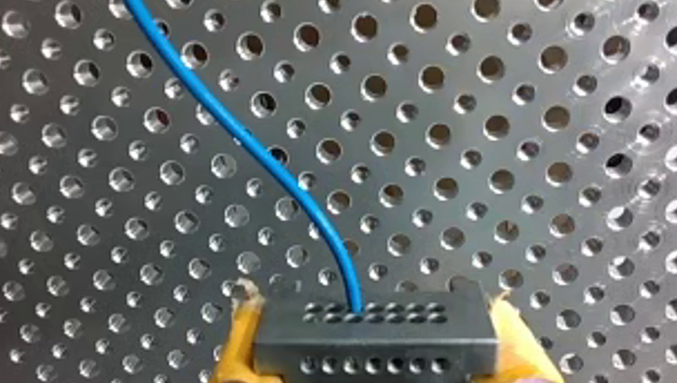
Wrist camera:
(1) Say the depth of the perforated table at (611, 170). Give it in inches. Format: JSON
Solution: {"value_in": 9.4}
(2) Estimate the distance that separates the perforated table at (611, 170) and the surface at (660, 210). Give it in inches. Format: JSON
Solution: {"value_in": 0.9}
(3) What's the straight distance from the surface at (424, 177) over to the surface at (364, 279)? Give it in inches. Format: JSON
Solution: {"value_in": 1.9}
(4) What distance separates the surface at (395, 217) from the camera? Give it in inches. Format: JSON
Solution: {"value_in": 9.9}
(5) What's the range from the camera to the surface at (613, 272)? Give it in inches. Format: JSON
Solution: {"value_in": 9.8}
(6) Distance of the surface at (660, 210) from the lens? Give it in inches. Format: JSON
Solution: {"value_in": 9.4}
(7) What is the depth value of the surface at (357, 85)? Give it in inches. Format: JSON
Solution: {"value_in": 9.3}
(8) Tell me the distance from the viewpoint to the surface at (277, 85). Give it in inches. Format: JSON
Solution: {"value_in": 9.4}
